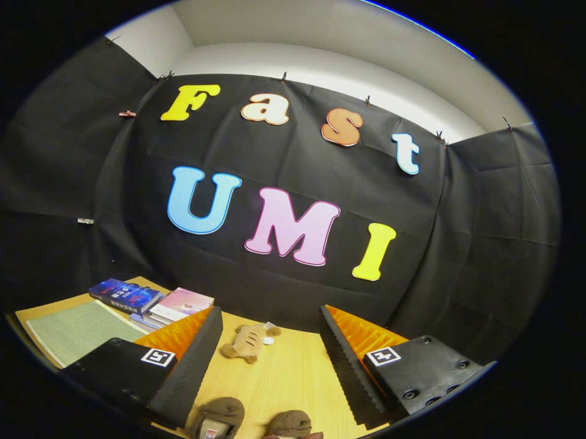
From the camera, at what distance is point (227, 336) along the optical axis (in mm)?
576

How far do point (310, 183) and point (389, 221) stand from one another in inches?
17.20

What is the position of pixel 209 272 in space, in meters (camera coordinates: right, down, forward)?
(-0.382, 0.280, 0.830)

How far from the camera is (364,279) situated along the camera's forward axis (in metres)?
0.882

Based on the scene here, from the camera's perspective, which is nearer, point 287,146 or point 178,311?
point 178,311

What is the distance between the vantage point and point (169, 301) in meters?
0.546

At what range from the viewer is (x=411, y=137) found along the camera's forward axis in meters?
0.916

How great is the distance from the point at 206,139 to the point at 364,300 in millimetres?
1196

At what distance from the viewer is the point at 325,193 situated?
2.846ft

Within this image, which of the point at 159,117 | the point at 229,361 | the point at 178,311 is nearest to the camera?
the point at 229,361

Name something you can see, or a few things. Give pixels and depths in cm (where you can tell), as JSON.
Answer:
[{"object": "pale green mat", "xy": [77, 331]}, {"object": "small tan plush toy", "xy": [248, 342], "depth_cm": 49.8}, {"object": "wooden table", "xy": [281, 377]}]

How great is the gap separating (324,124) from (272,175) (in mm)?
406

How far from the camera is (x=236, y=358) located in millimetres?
456

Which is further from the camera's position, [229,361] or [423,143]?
[423,143]

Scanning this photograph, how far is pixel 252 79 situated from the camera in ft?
2.819

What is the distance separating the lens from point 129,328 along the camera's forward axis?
0.272m

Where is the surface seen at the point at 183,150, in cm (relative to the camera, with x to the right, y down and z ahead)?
(-53.4, -40.4, 83.4)

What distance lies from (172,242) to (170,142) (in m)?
0.593
